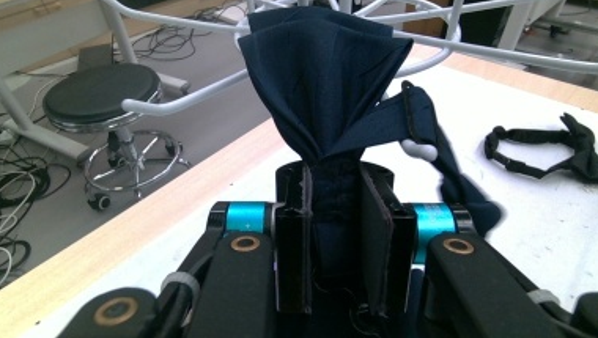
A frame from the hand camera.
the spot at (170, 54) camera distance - 2.1 m.
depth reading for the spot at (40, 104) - 1.8 m.
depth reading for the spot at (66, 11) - 1.5 m.
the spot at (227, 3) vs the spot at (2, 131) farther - The spot at (227, 3).
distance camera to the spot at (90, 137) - 1.5 m.
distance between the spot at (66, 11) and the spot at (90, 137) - 0.6 m.
